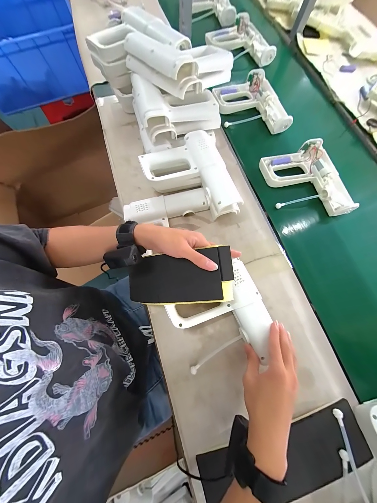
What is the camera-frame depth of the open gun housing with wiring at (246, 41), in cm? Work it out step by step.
Opposite edges: (205, 33), (272, 62)
True size parallel to the image plane ~ 25.5 cm
Size in pixels = sqrt((272 - 205)**2 + (62 - 33)**2) = 73 px
Focal length ~ 180 px
Depth = focal length * true size / size in pixels = 180 * 25.5 / 73 = 62.9 cm
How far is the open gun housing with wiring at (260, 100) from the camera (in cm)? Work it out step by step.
Opposite edges: (249, 71), (285, 130)
True size parallel to the image plane ~ 21.1 cm
Size in pixels = sqrt((285 - 249)**2 + (130 - 71)**2) = 69 px
Depth = focal length * true size / size in pixels = 180 * 21.1 / 69 = 55.0 cm
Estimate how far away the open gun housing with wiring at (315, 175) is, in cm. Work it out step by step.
Opposite edges: (307, 140), (349, 213)
True size parallel to the image plane ~ 21.9 cm
Size in pixels = sqrt((349 - 307)**2 + (213 - 140)**2) = 84 px
Depth = focal length * true size / size in pixels = 180 * 21.9 / 84 = 46.9 cm
